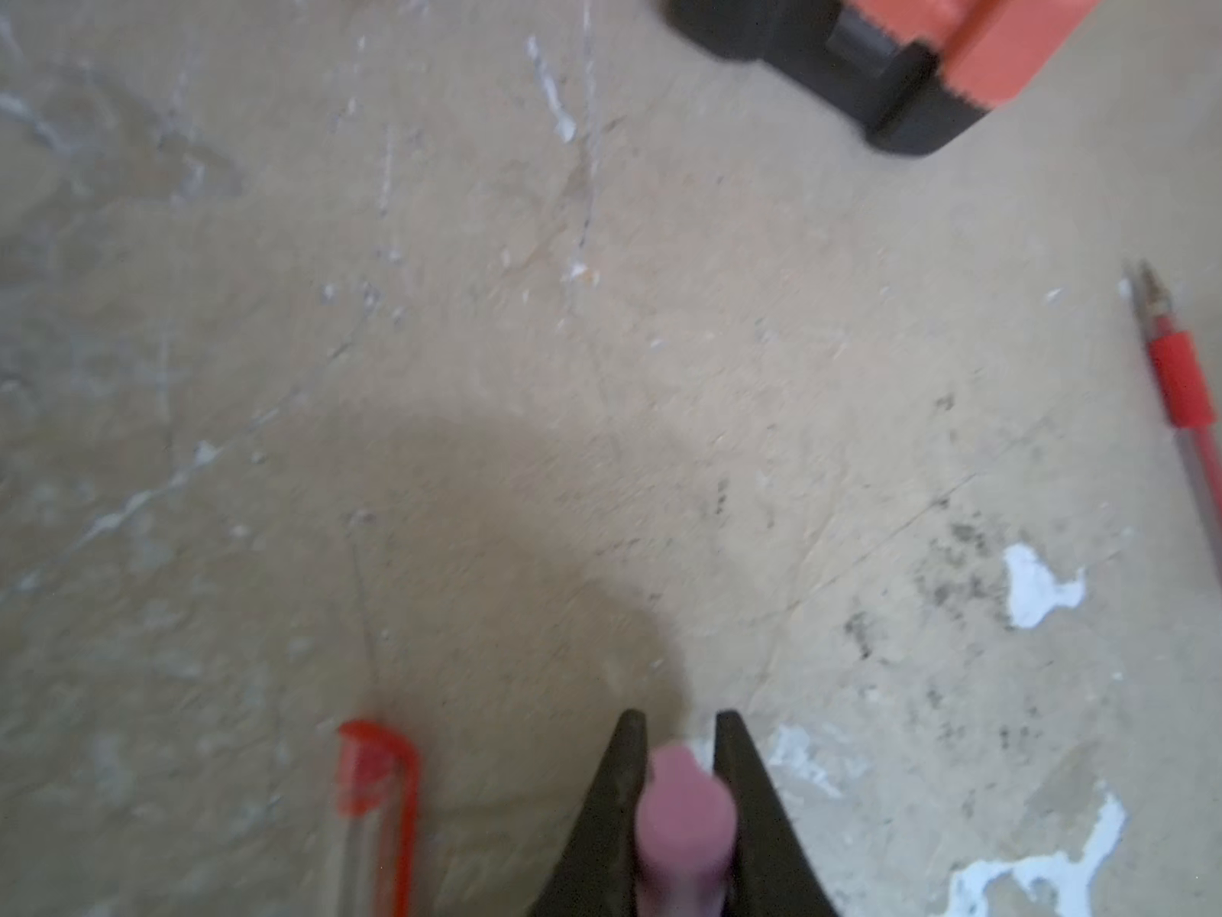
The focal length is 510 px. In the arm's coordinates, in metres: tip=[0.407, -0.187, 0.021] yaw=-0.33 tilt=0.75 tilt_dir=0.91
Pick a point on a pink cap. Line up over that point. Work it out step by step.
Pink cap: pixel (683, 819)
Spot straight below the gripper: (658, 734)
Error right in the image ≈ -0.008 m (as if seen from straight overhead; perspective puts the point's pixel right of the landing spot)
Error up in the image ≈ 0.002 m
Image right, in the arm's axes = (cos(yaw), sin(yaw)) = (cos(-0.33), sin(-0.33)) = (0.946, -0.324)
Image up, in the arm's axes = (-sin(yaw), cos(yaw)) = (0.324, 0.946)
Move = error right × image right + error up × image up = -0.008 × (0.946, -0.324) + 0.002 × (0.324, 0.946) = (-0.007, 0.004) m
New position = tip + move = (0.407, -0.187) + (-0.007, 0.004) = (0.400, -0.183) m
Distance to move = √((-0.007)² + 0.004²) = 0.008 m
Lined up already (within 0.02 m)? 0.008 < 0.02, so yes
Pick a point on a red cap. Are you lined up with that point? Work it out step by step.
Red cap: pixel (377, 762)
Spot straight below the gripper: (658, 734)
Error right in the image ≈ -0.049 m
Error up in the image ≈ 0.001 m
Image right, in the arm's axes = (cos(yaw), sin(yaw)) = (cos(-0.33), sin(-0.33)) = (0.946, -0.324)
Image up, in the arm's axes = (-sin(yaw), cos(yaw)) = (0.324, 0.946)
Move = error right × image right + error up × image up = -0.049 × (0.946, -0.324) + 0.001 × (0.324, 0.946) = (-0.046, 0.017) m
New position = tip + move = (0.407, -0.187) + (-0.046, 0.017) = (0.361, -0.170) m
Distance to move = √((-0.046)² + 0.017²) = 0.049 m
Lined up (within 0.02 m)? 0.049 ≥ 0.02, so no
